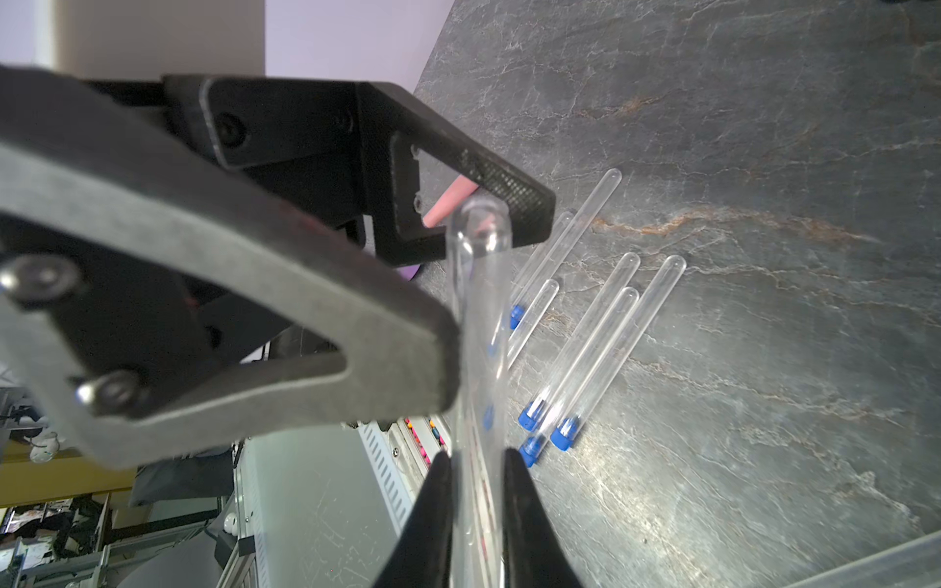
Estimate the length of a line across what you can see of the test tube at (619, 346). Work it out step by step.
Physical size ≈ 16.0 cm
Endpoints: (555, 445), (679, 256)
Apparent size = √((679 − 555)² + (445 − 256)²) = 226 px
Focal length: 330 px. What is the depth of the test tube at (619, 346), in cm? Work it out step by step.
Distance = focal length × physical size ÷ apparent size = 330 × 16.0 ÷ 226 = 23.4 cm
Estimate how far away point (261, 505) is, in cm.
63.5
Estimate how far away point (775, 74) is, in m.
0.22
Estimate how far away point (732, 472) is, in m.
0.20
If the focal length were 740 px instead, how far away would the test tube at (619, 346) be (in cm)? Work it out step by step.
Distance = focal length × physical size ÷ apparent size = 740 × 16.0 ÷ 226 = 52.4 cm
